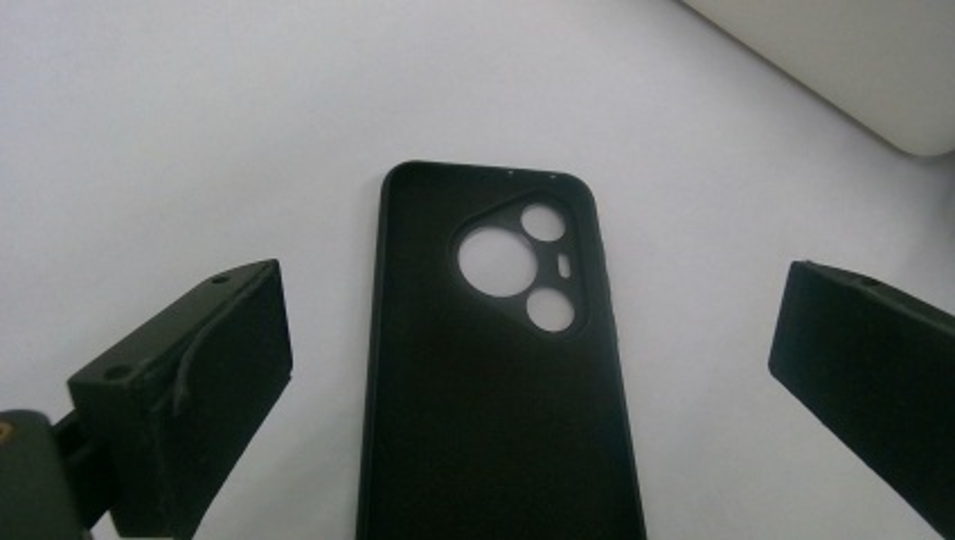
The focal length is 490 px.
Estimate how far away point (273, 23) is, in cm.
21.5
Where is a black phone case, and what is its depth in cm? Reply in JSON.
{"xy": [498, 455], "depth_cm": 14.4}
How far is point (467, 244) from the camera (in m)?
0.179
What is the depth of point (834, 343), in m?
0.079
